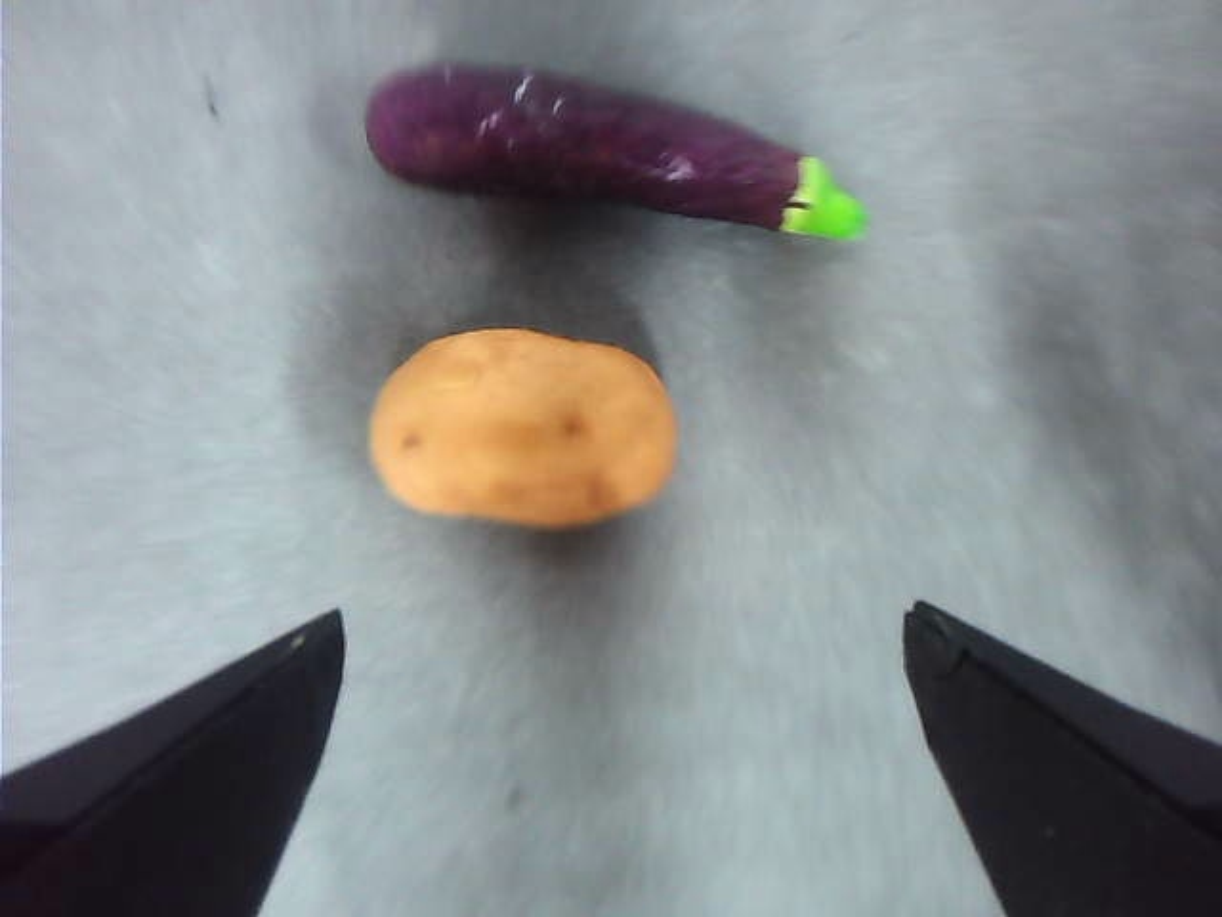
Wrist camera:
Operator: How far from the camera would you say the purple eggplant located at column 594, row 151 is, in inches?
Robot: Maybe 11.5 in.
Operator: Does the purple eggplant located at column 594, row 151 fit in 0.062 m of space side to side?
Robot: yes
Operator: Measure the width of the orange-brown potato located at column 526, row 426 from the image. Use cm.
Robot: It measures about 5.9 cm.
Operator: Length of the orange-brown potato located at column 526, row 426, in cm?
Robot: close to 9.6 cm
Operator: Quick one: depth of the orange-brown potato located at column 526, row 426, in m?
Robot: 0.254 m from the camera.
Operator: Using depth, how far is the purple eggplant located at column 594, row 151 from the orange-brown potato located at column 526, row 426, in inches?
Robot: roughly 4.1 in
